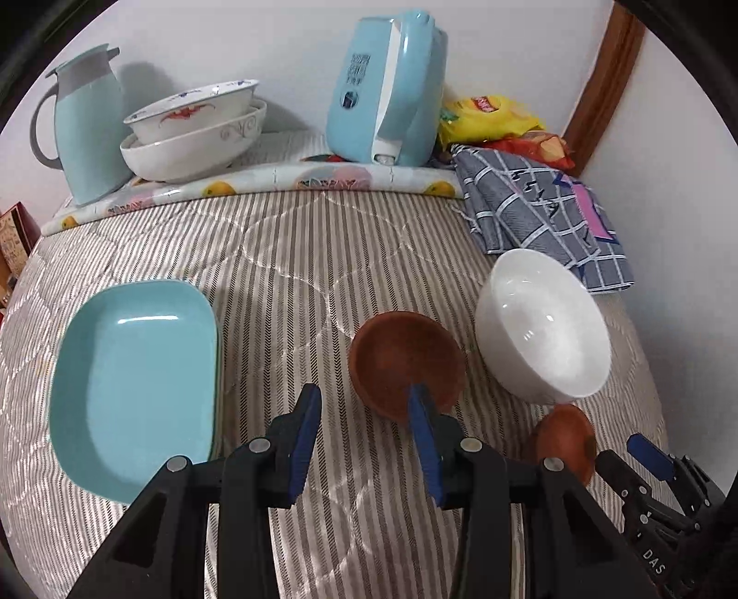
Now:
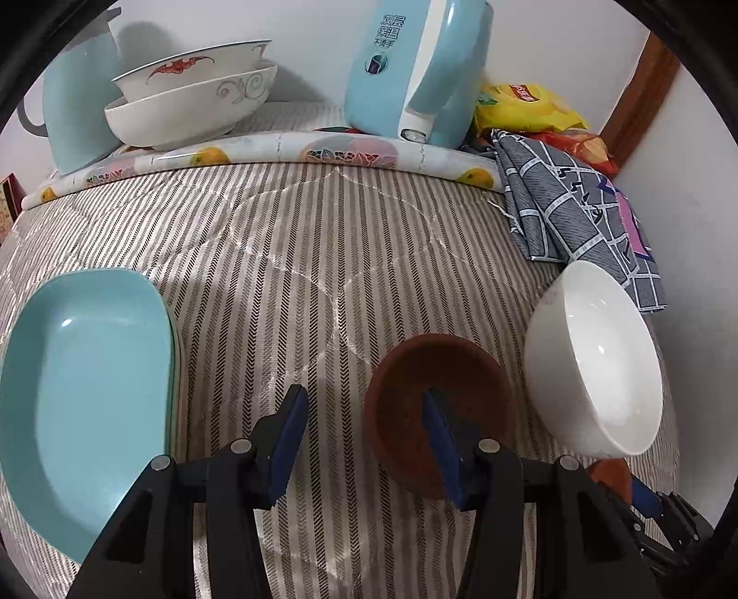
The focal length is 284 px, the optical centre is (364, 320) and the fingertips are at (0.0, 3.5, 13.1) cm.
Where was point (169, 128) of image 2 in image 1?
[181, 165]
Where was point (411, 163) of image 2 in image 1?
[383, 183]
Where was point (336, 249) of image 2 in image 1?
[326, 258]
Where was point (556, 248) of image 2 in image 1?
[510, 241]
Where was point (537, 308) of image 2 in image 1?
[481, 289]
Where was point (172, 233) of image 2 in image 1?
[196, 253]
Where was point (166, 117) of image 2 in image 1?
[178, 157]
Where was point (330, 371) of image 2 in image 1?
[326, 345]
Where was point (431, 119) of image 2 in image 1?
[398, 143]
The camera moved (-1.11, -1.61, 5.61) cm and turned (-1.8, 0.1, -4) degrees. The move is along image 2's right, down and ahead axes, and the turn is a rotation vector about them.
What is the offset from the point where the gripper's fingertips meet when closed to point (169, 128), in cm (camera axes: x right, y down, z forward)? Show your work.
Same point in image 1: (181, 165)
Lens distortion: too large to triangulate
Depth by eye ≈ 15.8 cm
Right of the camera ≈ -16.8 cm
Down from the camera ≈ -16.7 cm
Offset = (right, down, depth) − fingertips = (-16.8, -16.7, 15.8) − (0.0, 3.5, 13.1) = (-16.8, -20.2, 2.7) cm
Is that point where the fingertips would close? no
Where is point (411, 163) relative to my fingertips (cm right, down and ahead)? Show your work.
Same point in image 1: (383, 183)
Lens distortion: too large to triangulate
Depth by eye ≈ 21.9 cm
Right of the camera ≈ 4.1 cm
Down from the camera ≈ -13.8 cm
Offset = (right, down, depth) − fingertips = (4.1, -13.8, 21.9) − (0.0, 3.5, 13.1) = (4.1, -17.3, 8.8) cm
Is that point where the fingertips would close? no
